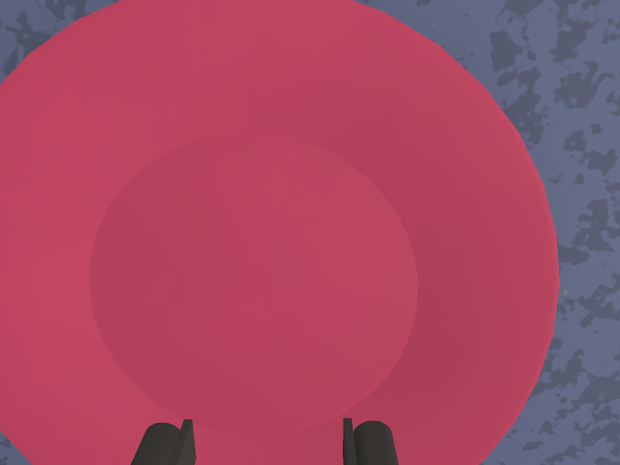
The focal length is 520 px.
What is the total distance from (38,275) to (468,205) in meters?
0.180

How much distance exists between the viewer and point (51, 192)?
0.208m

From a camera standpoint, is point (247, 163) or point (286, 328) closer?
point (247, 163)

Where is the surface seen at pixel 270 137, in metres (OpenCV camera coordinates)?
(-0.016, -0.038, 0.208)

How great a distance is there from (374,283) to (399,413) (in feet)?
0.211

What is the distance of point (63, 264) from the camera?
0.221 meters

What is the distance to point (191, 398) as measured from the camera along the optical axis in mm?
245

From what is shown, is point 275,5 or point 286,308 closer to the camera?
point 275,5

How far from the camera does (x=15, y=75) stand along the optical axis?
0.607 ft

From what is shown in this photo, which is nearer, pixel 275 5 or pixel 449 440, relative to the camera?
pixel 275 5

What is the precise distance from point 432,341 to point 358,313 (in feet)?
0.115

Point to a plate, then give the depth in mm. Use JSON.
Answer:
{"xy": [263, 238], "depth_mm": 221}

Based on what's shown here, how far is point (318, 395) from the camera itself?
0.800 feet

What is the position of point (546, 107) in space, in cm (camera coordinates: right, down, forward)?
(9.4, -5.0, 20.8)

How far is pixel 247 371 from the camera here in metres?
0.240

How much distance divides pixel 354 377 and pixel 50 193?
152mm

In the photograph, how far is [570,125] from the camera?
21.0 centimetres

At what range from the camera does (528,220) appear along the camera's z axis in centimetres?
20.2
